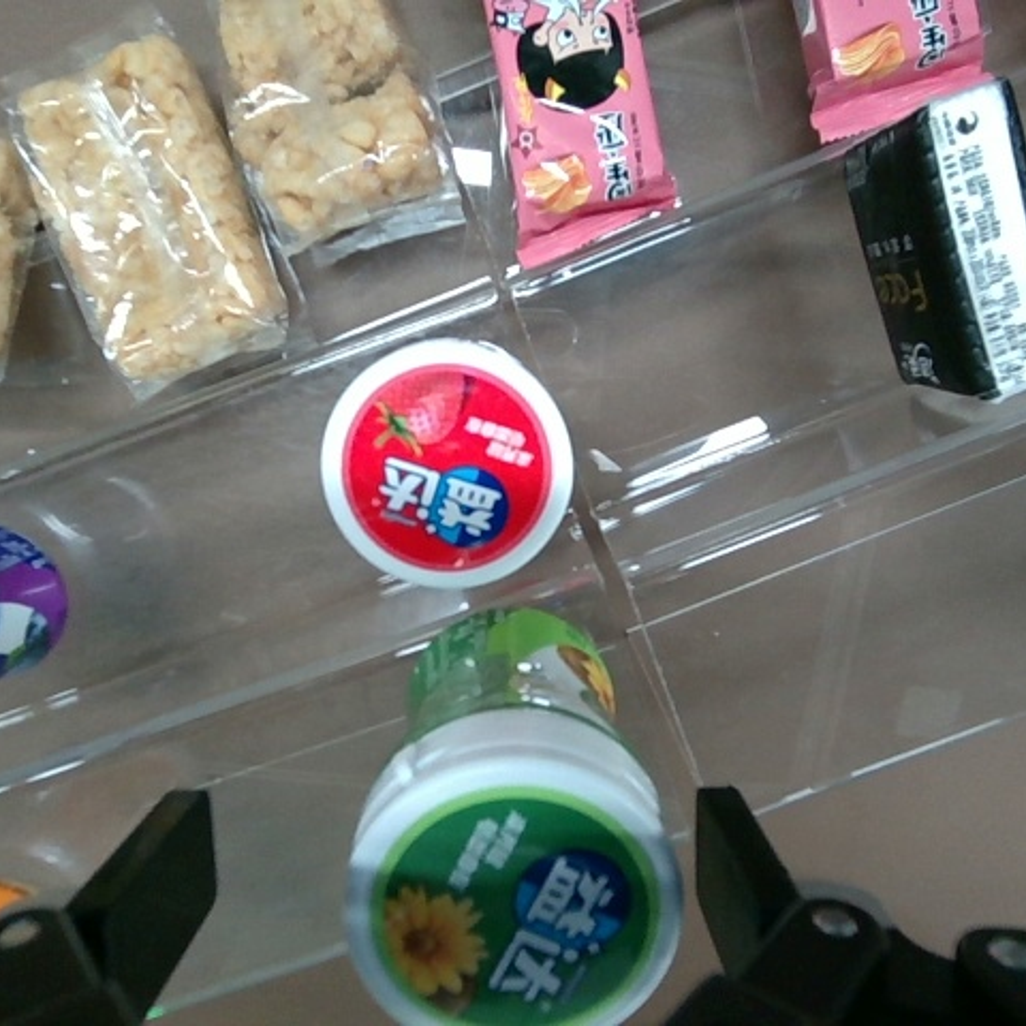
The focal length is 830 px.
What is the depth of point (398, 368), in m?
0.174
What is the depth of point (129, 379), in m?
0.294
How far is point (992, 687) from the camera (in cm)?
37.2
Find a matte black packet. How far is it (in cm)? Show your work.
Location: (939, 182)
Edges: (923, 108), (990, 398)
Size in the image = sqrt((990 - 923)**2 + (398 - 108)**2) = 298 px
Physical size ~ 7.2 cm
Depth = focal length * physical size / size in the image = 830 * 7.2 / 298 = 20.1 cm
